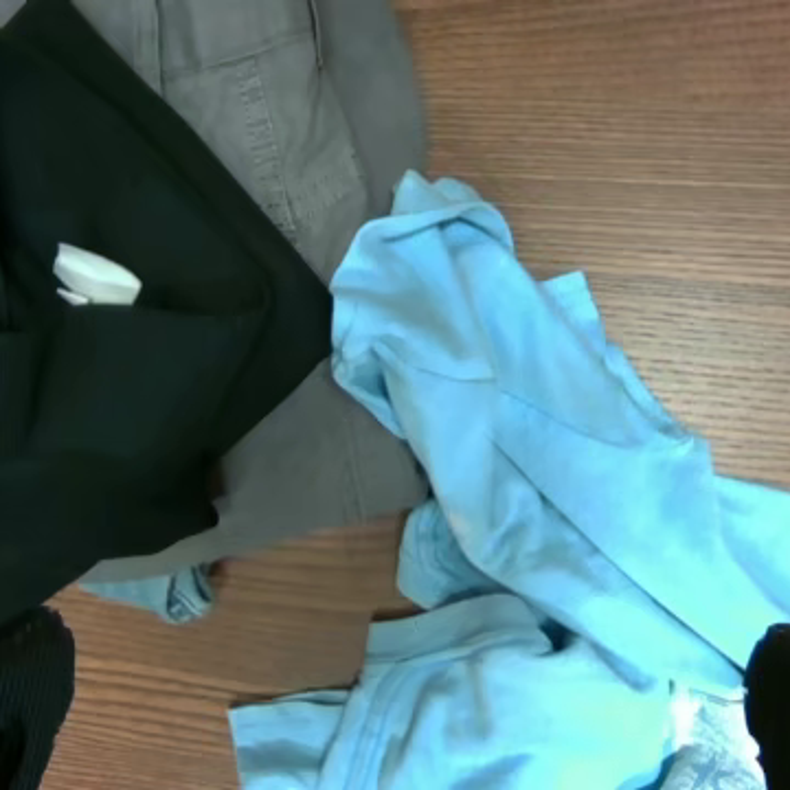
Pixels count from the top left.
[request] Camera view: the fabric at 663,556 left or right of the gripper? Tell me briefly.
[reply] Measured against the claw, the fabric at 663,556 lies right.
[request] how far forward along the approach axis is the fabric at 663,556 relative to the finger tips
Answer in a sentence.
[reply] To be level with the fabric at 663,556, the gripper must still advance 0.169 metres.
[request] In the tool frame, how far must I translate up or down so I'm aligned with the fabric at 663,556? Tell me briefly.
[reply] It's 0.120 metres down in the gripper's frame.
